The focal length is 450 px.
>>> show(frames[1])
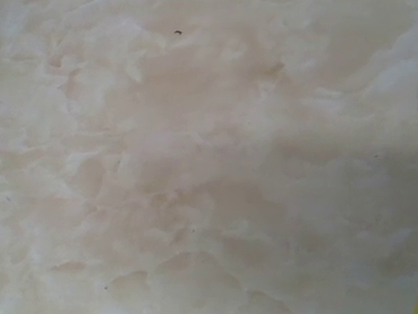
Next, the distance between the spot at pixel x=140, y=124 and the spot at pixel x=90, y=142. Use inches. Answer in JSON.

{"result_in": 1.3}

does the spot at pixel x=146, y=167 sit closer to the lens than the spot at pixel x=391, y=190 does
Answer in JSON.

{"result": false}

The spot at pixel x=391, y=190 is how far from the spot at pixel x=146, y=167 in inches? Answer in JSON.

{"result_in": 4.8}

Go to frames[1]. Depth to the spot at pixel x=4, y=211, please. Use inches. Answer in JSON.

{"result_in": 10.5}

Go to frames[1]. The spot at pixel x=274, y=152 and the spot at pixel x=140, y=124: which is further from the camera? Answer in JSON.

{"result": "spot at pixel x=140, y=124"}

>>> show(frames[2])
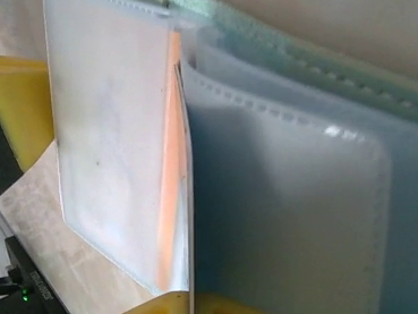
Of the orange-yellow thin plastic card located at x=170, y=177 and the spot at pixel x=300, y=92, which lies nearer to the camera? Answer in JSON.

{"result": "spot at pixel x=300, y=92"}

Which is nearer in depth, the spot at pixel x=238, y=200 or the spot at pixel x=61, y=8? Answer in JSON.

{"result": "spot at pixel x=238, y=200"}

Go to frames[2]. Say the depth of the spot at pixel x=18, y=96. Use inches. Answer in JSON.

{"result_in": 5.7}

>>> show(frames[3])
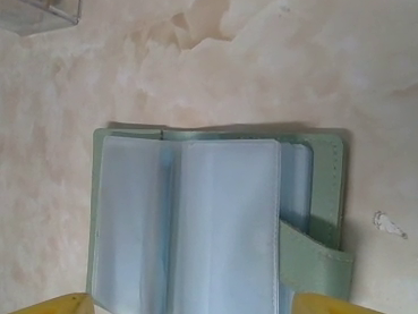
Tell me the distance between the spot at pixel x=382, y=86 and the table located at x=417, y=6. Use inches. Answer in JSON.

{"result_in": 1.1}

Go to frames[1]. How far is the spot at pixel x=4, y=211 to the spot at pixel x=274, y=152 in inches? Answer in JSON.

{"result_in": 6.6}

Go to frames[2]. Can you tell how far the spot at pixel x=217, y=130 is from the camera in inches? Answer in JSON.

{"result_in": 3.5}

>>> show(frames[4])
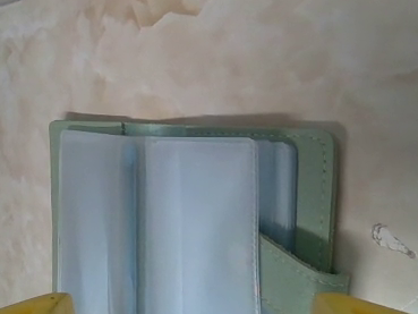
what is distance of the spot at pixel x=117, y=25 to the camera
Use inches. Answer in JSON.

{"result_in": 8.1}

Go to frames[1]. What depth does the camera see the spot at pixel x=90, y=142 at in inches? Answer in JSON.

{"result_in": 10.4}

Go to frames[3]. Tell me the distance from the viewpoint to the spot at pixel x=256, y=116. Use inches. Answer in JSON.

{"result_in": 7.6}

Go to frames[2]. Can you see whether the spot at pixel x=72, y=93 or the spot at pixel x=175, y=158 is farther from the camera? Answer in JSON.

{"result": "spot at pixel x=72, y=93"}

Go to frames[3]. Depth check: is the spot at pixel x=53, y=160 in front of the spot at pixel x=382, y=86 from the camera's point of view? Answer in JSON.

{"result": false}

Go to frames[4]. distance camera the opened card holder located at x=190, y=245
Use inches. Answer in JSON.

{"result_in": 6.4}

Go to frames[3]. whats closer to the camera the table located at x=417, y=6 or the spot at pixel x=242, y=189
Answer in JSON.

{"result": "table located at x=417, y=6"}

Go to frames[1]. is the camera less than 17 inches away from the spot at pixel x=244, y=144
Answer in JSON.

{"result": true}

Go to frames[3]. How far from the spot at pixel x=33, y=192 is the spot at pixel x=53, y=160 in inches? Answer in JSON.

{"result_in": 1.6}

